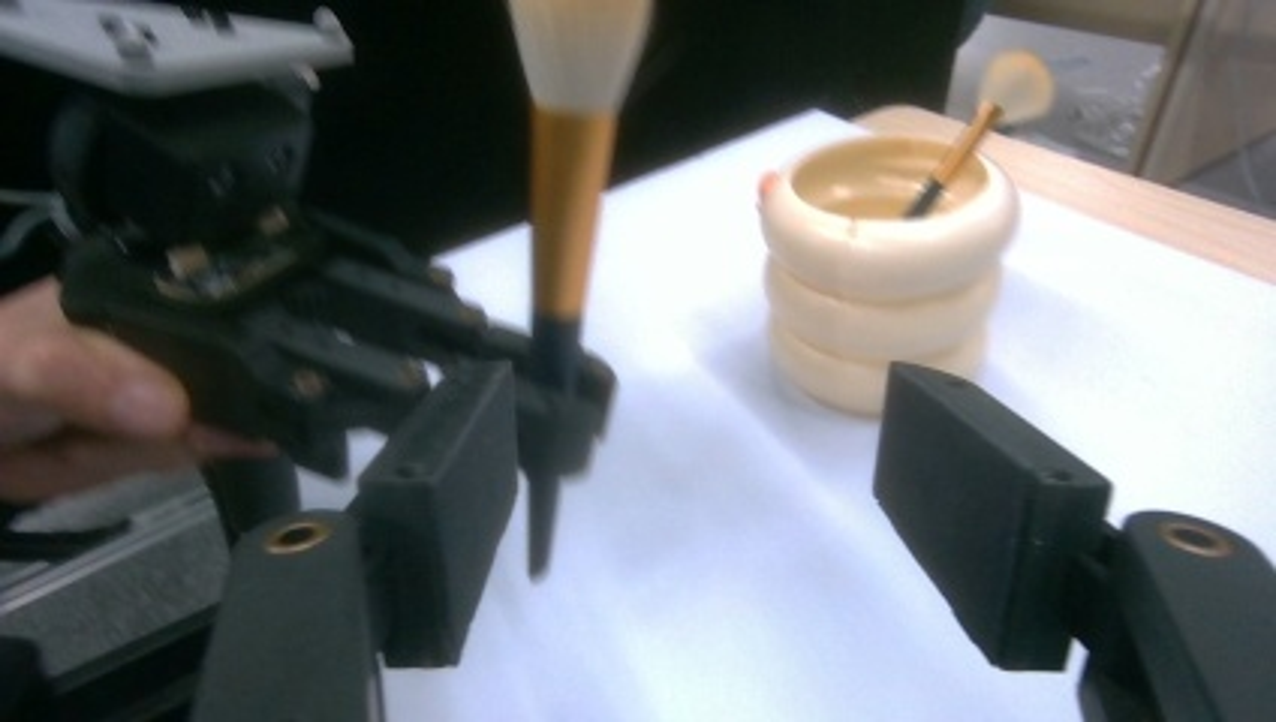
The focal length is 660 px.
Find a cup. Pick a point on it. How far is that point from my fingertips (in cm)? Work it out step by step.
Where the fingertips would meet: pixel (688, 399), depth ≈ 11.2 cm
Cup: pixel (883, 278), depth ≈ 24.8 cm
Forward = object depth − fingertip depth = 24.8 − 11.2 = 13.6 cm
Right of the fingertips ≈ 8.5 cm
Down from the fingertips ≈ -3.8 cm
Straight-line distance = √(forward² + right² + down²) = √(13.6² + 8.5² + (-3.8)²) = 16.5 cm
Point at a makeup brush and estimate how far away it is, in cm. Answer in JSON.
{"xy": [1015, 85], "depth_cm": 25.7}
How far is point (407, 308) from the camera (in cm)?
18.7
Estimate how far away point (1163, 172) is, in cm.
149.8
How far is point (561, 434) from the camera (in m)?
0.16
